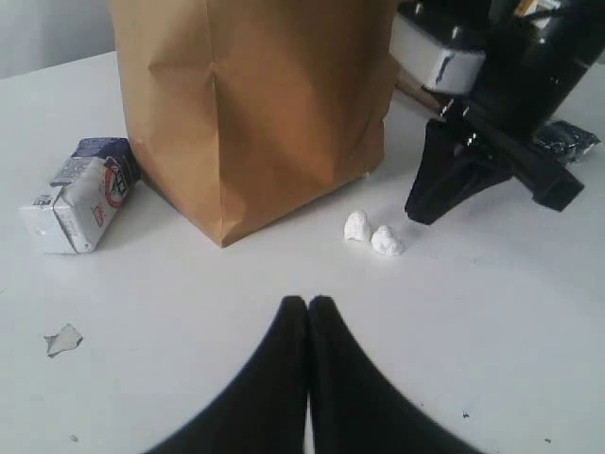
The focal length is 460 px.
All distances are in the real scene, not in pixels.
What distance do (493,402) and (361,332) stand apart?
0.084 metres

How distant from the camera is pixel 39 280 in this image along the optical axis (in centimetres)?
34.1

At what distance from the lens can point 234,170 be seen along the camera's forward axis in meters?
0.340

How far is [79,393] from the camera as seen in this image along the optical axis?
0.271 meters

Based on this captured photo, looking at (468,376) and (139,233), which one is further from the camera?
(139,233)

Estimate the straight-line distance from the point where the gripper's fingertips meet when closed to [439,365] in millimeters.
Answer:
195

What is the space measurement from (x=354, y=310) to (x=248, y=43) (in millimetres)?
187

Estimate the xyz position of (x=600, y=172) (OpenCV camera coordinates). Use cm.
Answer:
(29.1, -3.3, 45.7)

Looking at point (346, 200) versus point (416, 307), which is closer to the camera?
point (416, 307)

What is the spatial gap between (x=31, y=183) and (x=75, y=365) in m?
0.224

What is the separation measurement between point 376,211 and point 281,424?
35.0 cm

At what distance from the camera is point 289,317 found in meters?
0.102

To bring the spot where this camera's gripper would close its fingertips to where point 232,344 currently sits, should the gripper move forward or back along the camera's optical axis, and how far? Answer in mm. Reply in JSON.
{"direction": "forward", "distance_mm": 177}

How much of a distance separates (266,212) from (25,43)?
1.837 ft

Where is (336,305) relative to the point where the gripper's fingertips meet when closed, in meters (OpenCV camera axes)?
(0.022, 0.035, 0.197)

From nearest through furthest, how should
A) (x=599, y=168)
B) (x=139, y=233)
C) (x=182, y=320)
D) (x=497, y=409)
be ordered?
(x=497, y=409) < (x=182, y=320) < (x=139, y=233) < (x=599, y=168)

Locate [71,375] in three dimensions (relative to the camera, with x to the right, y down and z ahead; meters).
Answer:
(-0.137, 0.100, 0.280)

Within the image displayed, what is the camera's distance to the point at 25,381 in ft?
0.908

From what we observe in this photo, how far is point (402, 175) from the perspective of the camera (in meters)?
0.452

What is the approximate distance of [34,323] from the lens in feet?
1.017

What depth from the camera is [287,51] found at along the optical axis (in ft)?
0.970

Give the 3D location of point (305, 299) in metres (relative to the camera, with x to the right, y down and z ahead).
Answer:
(0.003, 0.065, 0.325)

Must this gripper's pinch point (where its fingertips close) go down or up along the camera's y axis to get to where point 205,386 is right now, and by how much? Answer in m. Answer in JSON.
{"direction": "down", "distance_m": 0.073}

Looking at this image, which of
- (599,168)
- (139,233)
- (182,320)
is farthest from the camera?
(599,168)

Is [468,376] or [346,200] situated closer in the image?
[468,376]

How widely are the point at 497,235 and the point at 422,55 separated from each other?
0.183 metres

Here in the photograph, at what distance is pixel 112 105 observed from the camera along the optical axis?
57.6 cm
